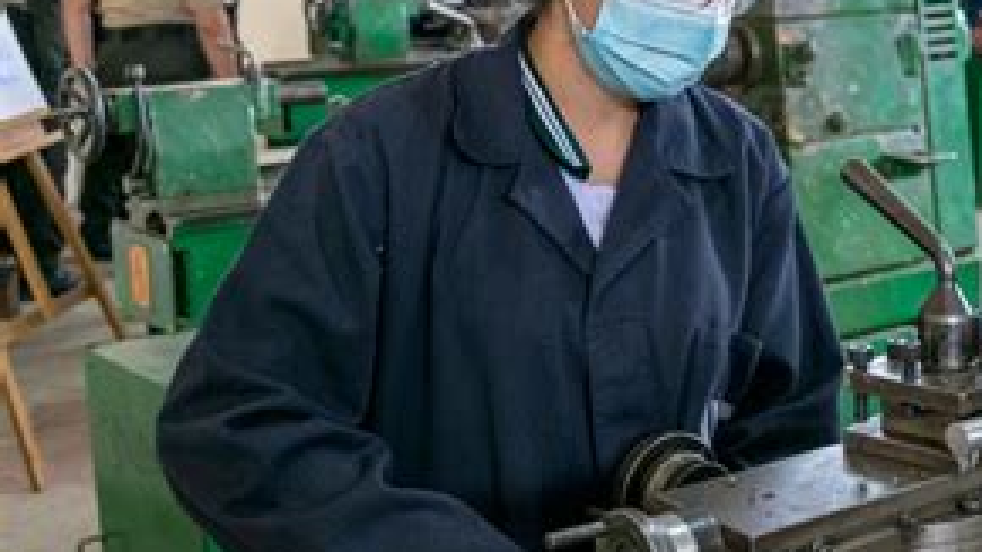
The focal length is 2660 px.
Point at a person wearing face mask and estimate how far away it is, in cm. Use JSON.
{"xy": [523, 255], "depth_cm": 209.7}
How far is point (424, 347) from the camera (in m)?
2.11
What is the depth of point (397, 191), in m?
2.06
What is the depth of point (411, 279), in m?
2.08
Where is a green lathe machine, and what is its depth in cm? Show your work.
Location: (235, 177)
Opposite edges: (93, 421), (959, 35)
Apparent span = √((959 - 93)² + (421 - 35)²) = 948 px
Real span ≈ 128.7 cm
Distance = focal length · real span / apparent span = 2660 · 128.7 / 948 = 361.1 cm
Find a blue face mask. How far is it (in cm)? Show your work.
Location: (648, 35)
Opposite edges: (573, 32), (722, 42)
Apparent span = √((722 - 573)² + (42 - 32)²) = 149 px
Real span ≈ 12.2 cm
Distance = focal length · real span / apparent span = 2660 · 12.2 / 149 = 217.8 cm
